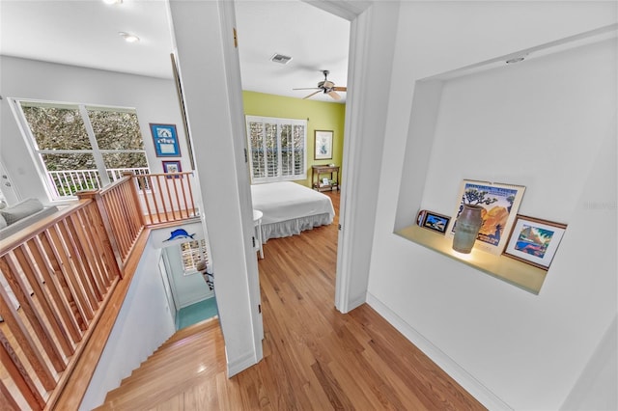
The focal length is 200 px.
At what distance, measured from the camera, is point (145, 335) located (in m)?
2.10

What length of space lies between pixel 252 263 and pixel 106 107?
4148 millimetres

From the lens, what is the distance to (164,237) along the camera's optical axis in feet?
10.1

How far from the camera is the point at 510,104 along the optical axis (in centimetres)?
110

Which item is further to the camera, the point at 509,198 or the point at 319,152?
the point at 319,152

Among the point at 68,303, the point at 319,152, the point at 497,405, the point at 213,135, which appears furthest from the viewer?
the point at 319,152

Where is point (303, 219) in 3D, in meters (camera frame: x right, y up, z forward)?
(-0.09, -0.24, 3.38)

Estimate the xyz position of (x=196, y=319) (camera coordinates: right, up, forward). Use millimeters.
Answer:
(-2275, -2315, 4023)

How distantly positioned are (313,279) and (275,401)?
44.6 inches

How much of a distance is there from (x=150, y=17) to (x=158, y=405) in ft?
10.0

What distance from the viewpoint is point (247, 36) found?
2203mm

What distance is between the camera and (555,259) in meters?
0.83

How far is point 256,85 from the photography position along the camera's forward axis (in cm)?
407

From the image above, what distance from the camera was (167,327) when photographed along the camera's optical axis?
292 centimetres

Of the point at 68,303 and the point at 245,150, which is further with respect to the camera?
the point at 68,303

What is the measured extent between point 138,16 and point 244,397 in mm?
3207

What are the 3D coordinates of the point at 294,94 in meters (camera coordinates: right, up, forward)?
(-0.33, 2.67, 4.75)

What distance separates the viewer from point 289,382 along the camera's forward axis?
125 cm

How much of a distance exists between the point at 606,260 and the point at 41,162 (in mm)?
5917

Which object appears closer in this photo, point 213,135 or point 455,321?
point 213,135

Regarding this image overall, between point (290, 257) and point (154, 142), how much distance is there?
3.32 m

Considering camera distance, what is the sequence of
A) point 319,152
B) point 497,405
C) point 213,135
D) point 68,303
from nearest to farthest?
point 213,135
point 497,405
point 68,303
point 319,152

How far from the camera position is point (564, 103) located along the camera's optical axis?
949 millimetres
